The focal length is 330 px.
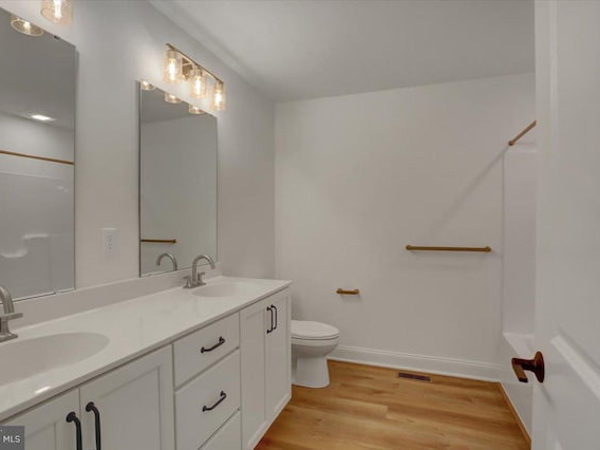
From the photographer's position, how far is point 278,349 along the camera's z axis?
205 cm

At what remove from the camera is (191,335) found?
4.06 ft

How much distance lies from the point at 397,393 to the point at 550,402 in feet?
6.73

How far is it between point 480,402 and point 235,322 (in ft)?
6.30

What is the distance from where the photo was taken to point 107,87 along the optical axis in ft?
4.94

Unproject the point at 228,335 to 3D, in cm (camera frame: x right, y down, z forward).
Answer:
(-33, 50, 150)

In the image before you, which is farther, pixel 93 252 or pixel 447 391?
pixel 447 391

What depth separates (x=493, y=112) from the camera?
106 inches

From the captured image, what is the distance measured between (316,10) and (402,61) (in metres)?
0.90

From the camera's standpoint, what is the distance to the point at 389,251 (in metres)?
2.96

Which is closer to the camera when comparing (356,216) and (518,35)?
(518,35)

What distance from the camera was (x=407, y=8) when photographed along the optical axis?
1844 mm

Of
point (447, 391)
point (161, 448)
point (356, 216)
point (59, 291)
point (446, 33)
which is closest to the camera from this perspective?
point (161, 448)

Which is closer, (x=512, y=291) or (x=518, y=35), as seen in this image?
(x=518, y=35)

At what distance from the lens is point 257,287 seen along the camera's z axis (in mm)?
2039

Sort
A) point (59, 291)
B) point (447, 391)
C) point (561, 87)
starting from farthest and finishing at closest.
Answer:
point (447, 391) → point (59, 291) → point (561, 87)

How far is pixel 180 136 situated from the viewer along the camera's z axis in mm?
1970

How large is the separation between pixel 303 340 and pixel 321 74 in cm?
207

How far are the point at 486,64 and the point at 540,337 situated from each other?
2438 mm

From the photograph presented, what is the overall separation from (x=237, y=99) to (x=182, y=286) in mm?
1502

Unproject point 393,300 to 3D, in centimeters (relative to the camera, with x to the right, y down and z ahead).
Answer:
(82, 67, 295)

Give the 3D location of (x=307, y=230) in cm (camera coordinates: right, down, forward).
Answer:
(7, 6, 319)

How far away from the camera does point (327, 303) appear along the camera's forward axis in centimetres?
313
